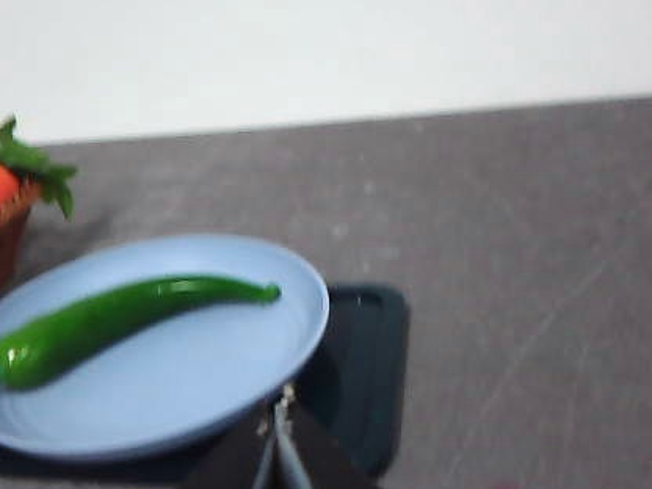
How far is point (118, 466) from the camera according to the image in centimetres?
30.9

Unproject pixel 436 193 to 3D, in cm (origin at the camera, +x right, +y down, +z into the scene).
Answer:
(8.3, -3.8, 54.7)

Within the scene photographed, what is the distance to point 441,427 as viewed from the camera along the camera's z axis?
319mm

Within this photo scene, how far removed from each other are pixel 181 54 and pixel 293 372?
483 mm

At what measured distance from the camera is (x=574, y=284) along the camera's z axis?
1.352 ft

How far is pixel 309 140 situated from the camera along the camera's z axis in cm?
69.4

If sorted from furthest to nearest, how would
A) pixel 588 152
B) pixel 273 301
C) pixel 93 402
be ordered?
1. pixel 588 152
2. pixel 273 301
3. pixel 93 402

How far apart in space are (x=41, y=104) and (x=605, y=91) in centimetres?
56.8

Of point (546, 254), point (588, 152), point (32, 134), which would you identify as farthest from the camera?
point (32, 134)

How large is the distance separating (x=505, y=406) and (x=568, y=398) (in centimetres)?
2.8

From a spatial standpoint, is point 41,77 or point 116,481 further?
point 41,77

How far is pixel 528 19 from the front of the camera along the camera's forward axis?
26.43 inches

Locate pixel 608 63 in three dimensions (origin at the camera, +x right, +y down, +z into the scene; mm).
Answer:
(259, -166, 683)

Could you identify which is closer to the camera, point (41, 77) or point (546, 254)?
point (546, 254)

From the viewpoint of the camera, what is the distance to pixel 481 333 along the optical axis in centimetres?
37.9

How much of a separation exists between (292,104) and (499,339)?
42.2 centimetres

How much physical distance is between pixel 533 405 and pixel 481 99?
1.448 ft

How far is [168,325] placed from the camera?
405 millimetres

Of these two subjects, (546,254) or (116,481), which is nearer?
(116,481)

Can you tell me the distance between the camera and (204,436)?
0.307 meters

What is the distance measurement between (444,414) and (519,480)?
0.048 metres

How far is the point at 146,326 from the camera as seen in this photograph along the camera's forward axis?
0.405m

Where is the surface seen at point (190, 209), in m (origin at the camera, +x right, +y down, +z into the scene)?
(-0.111, -0.029, 0.572)
